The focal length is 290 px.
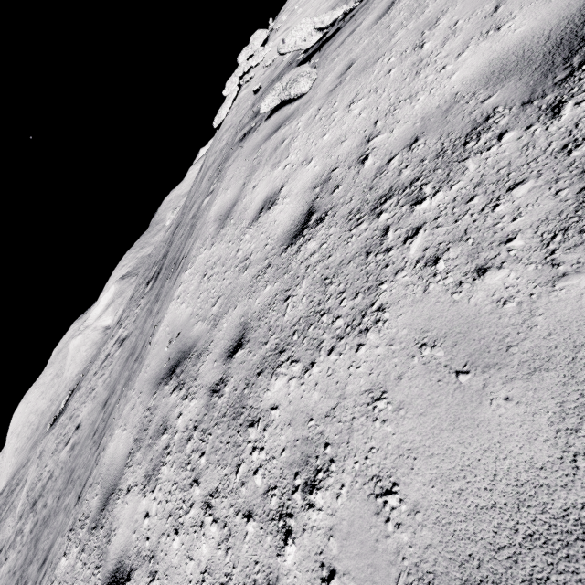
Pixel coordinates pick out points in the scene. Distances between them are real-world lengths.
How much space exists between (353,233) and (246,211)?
241 centimetres

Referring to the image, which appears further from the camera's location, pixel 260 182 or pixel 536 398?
pixel 260 182

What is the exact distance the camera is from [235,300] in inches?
130

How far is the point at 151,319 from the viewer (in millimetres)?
8406

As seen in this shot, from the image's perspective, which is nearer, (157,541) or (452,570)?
(452,570)

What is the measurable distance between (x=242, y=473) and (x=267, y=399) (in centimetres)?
47

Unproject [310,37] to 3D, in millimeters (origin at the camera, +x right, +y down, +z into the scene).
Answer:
(392, -5623, 6438)

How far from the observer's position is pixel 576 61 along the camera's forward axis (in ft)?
5.30

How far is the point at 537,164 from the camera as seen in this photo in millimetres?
1461

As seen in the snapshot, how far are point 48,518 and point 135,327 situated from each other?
7.82m

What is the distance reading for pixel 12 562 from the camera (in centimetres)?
1213

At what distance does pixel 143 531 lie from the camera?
2.55 meters

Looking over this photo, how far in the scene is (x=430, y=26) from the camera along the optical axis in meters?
2.95

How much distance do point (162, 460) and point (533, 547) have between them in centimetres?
292

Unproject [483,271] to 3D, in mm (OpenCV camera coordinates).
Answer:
(897, -96, 1370)

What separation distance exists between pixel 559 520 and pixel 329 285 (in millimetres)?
1588

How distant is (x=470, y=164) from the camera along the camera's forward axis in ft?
5.86

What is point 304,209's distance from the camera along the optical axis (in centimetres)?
316

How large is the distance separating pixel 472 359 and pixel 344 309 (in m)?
0.84

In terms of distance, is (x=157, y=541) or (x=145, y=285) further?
(x=145, y=285)

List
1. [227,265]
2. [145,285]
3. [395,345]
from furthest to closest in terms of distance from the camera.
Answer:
[145,285], [227,265], [395,345]

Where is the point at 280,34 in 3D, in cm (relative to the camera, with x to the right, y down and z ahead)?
(-80, -1675, 1897)

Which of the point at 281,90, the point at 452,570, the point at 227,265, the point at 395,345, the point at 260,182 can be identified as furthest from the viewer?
the point at 281,90
